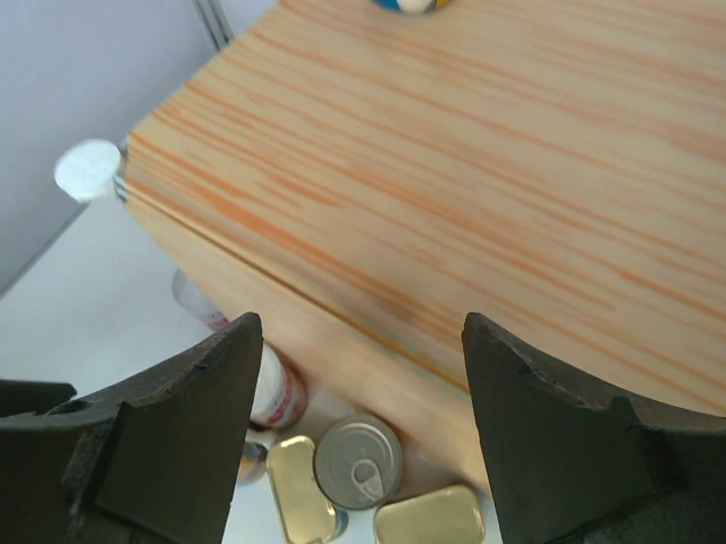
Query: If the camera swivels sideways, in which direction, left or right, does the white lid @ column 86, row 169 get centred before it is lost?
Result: left
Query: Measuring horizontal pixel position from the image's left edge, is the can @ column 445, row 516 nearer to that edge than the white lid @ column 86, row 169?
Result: no
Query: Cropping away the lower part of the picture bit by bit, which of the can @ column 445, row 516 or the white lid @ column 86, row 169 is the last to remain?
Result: the white lid
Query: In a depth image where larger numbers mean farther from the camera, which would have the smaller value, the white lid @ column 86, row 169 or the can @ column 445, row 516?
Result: the white lid
